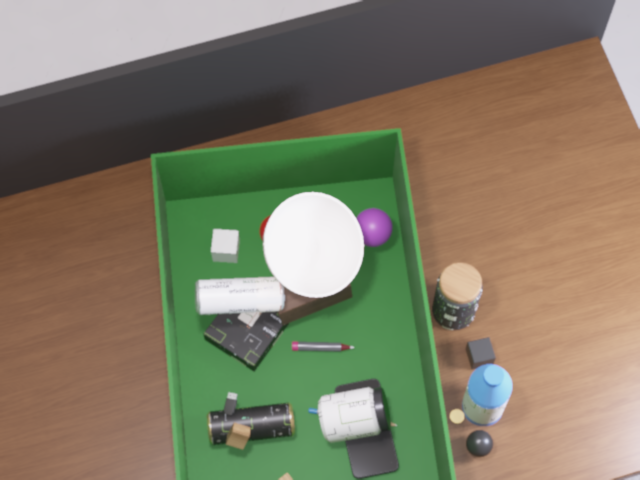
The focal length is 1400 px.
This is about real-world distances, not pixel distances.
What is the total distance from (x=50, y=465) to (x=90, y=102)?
1.878 feet

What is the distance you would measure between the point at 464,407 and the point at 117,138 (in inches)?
28.24

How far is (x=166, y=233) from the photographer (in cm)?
229.4

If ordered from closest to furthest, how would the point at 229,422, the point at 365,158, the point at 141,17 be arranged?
the point at 229,422 < the point at 365,158 < the point at 141,17

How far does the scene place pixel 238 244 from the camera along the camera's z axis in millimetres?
2320

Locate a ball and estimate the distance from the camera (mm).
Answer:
(374, 227), 2242 mm

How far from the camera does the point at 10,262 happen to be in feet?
7.628

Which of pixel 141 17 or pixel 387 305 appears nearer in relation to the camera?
pixel 387 305

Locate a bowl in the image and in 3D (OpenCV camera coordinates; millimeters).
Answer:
(313,244), at (-10, 7, 2204)

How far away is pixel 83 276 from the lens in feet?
7.595

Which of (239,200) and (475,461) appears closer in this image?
(475,461)

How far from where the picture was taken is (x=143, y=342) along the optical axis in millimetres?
2269

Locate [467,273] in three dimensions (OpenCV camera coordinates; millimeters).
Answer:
(230, 52, 2172)

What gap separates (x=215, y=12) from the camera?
329.5 cm

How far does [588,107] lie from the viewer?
2.439m

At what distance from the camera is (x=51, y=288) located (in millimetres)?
2307

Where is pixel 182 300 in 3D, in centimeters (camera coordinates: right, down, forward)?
(-22.6, 10.0, 229.5)

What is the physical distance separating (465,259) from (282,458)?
1.488ft

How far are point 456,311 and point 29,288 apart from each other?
2.313ft
